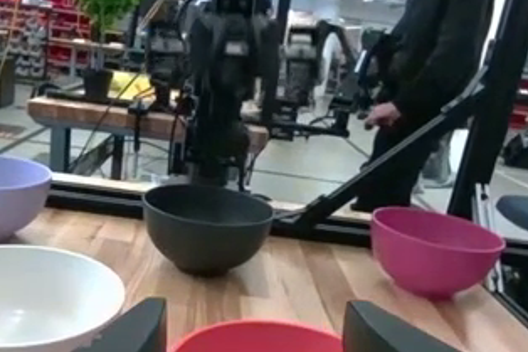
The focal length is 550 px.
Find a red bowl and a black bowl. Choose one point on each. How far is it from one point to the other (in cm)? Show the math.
Red bowl: at (438, 251), depth ≈ 58.6 cm
Black bowl: at (221, 241), depth ≈ 56.1 cm
Offset in the image plane ≈ 23.4 cm
Depth offset = 58.6 - 56.1 = 2.5 cm
Distance = √(offset in the image plane² + depth offset²) = √(23.4² + 2.5²) = 23.5 cm
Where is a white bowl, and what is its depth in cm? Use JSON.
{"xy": [0, 305], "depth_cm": 44.7}
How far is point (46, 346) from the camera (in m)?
0.31
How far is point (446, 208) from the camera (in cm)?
84.6
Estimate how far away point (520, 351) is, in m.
0.54
